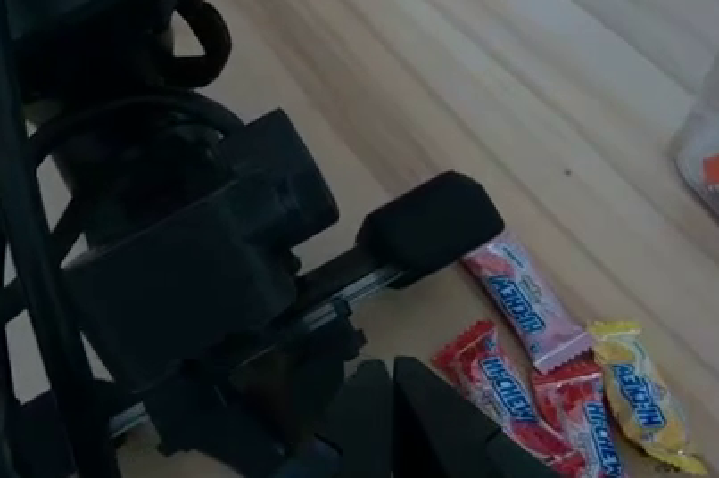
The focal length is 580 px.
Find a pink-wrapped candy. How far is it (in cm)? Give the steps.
Position in the image: (557, 339)
Endpoints: (506, 316), (548, 288)
Size in the image = √((548 - 506)² + (316 - 288)²) = 50 px
Real size ≈ 2.0 cm
Distance from the camera = focal length × real size / size in the image = 580 × 2.0 / 50 = 23.2 cm
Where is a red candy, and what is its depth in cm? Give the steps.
Position in the image: (475, 364)
Endpoints: (459, 339), (579, 470)
Size in the image = √((579 - 459)² + (470 - 339)²) = 178 px
Real size ≈ 6.1 cm
Distance from the camera = focal length × real size / size in the image = 580 × 6.1 / 178 = 19.9 cm
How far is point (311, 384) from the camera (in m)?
0.18
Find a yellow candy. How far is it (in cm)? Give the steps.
Position in the image: (644, 405)
Endpoints: (604, 324), (674, 466)
Size in the image = √((674 - 604)² + (466 - 324)²) = 158 px
Real size ≈ 5.6 cm
Distance from the camera = focal length × real size / size in the image = 580 × 5.6 / 158 = 20.6 cm
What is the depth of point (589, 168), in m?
0.26
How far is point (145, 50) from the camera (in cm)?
14.8
